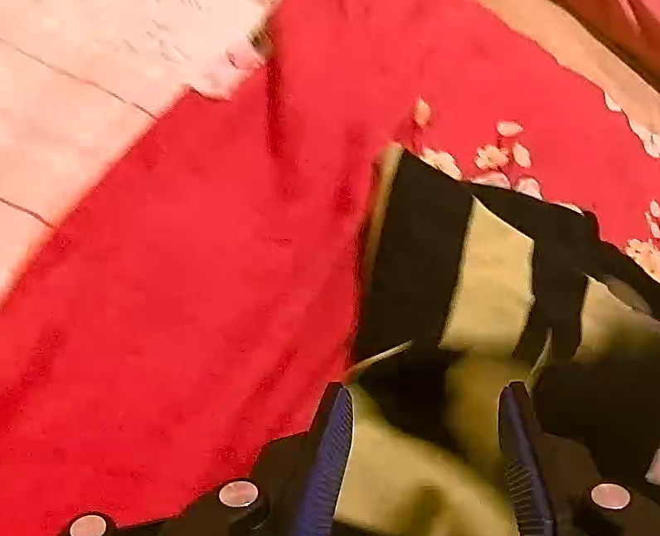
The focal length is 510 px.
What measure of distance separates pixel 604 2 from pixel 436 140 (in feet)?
1.694

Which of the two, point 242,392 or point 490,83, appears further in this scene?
point 490,83

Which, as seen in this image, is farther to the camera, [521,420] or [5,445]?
[5,445]

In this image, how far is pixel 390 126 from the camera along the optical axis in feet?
0.917

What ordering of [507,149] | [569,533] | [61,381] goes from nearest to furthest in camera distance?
1. [569,533]
2. [61,381]
3. [507,149]

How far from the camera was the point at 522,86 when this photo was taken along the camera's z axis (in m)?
0.377

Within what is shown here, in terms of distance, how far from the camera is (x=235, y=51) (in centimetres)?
27.4

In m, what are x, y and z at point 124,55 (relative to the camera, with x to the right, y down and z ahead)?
(-0.119, -0.117, 0.253)

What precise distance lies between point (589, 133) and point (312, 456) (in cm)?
40.9

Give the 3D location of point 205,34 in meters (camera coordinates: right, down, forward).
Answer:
(-0.081, -0.140, 0.283)

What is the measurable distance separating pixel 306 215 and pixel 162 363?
0.303 ft

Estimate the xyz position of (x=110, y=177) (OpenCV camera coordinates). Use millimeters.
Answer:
(-99, -40, 210)

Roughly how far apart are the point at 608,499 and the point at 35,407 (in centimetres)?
16.9

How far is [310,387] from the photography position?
196 mm

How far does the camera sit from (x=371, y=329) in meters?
0.210

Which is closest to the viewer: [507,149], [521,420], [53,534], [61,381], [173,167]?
[521,420]

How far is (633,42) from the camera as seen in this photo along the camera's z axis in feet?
1.993

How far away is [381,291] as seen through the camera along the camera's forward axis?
215mm

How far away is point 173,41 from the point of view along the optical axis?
10.69 inches

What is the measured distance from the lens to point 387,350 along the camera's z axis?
0.662 ft

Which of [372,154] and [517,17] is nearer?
[372,154]

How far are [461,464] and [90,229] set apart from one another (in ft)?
0.569

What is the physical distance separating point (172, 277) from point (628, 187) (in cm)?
37.6
